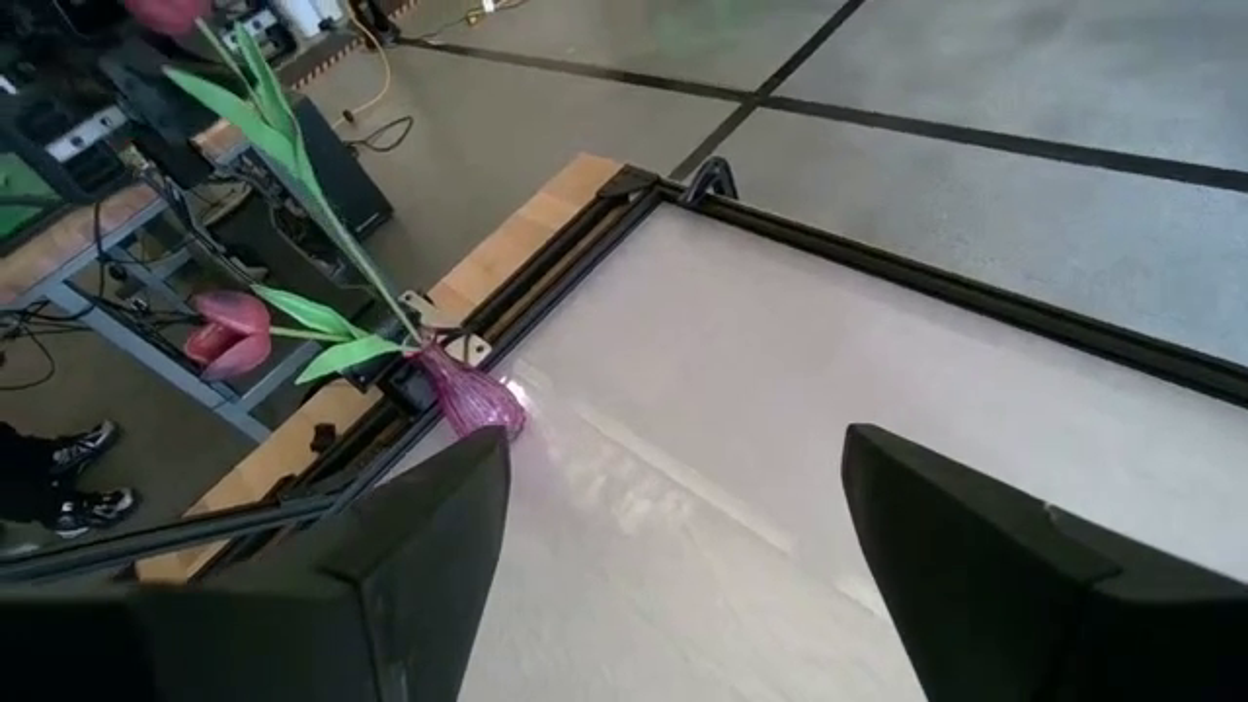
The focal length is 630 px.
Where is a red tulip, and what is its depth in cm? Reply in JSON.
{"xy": [227, 344], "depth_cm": 39.2}
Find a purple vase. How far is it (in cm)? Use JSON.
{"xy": [478, 402], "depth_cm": 59.2}
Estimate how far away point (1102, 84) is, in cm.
178.5
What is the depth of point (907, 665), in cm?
40.3
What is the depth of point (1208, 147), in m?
1.538
